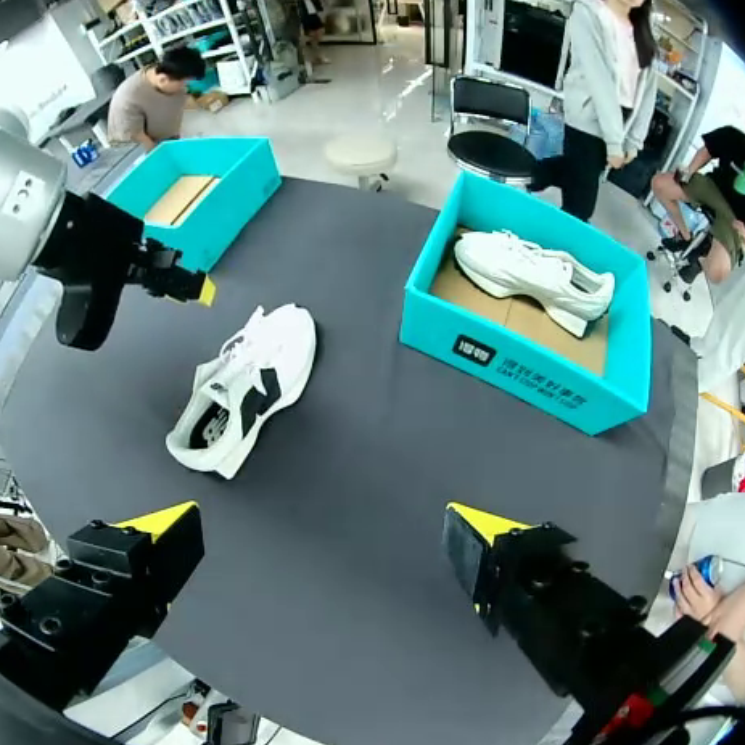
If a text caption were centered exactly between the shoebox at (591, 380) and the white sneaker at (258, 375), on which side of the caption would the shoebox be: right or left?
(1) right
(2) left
(1)
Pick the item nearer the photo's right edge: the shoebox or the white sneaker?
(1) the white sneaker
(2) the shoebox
(2)
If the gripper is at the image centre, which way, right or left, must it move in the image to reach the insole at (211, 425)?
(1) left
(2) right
(1)
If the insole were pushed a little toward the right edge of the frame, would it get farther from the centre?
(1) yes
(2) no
(2)
